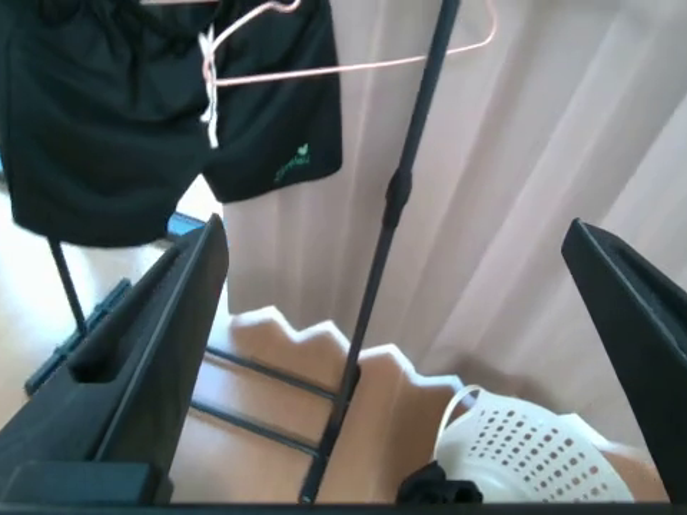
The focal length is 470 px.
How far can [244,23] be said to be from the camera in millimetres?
610

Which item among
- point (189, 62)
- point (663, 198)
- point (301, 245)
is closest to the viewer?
point (189, 62)

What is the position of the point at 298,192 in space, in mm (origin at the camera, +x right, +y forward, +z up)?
(-98, 1034, 143)

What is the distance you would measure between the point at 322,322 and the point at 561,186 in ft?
2.66

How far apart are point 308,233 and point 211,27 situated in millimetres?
564

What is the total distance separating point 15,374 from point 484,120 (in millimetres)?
1279

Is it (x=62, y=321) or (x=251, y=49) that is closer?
(x=251, y=49)

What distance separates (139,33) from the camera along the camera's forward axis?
584mm

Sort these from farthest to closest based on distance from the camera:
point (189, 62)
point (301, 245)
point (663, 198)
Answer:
1. point (301, 245)
2. point (663, 198)
3. point (189, 62)

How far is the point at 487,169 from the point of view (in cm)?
87.2

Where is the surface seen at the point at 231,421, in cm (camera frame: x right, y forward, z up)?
(-28.9, 120.5, -42.6)

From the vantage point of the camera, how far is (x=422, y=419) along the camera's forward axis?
1.29 meters

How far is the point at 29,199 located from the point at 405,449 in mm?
1017

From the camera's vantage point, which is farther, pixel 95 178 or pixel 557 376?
pixel 557 376

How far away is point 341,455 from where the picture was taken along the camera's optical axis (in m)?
1.19

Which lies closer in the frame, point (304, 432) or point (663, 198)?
point (663, 198)

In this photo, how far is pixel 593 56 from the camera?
26.19 inches

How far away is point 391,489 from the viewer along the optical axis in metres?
1.15

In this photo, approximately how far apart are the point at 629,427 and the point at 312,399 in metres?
0.88

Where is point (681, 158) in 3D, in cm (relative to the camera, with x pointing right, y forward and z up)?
(54.3, 71.3, 16.0)

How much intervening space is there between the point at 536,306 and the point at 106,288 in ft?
3.97

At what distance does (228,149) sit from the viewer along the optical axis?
736 millimetres

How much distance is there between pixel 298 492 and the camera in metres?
1.12
